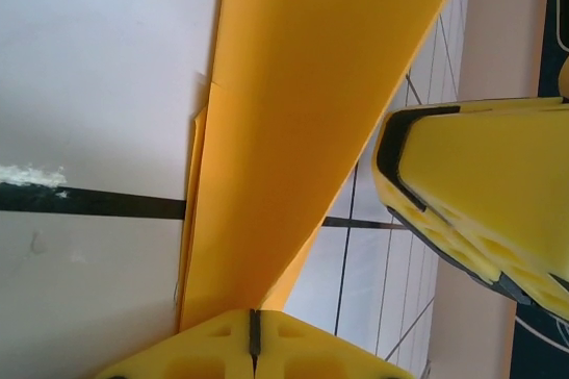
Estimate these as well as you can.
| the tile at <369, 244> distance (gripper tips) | 14.9 cm |
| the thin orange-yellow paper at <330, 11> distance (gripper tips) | 7.5 cm |
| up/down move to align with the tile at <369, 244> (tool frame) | 6.0 cm down |
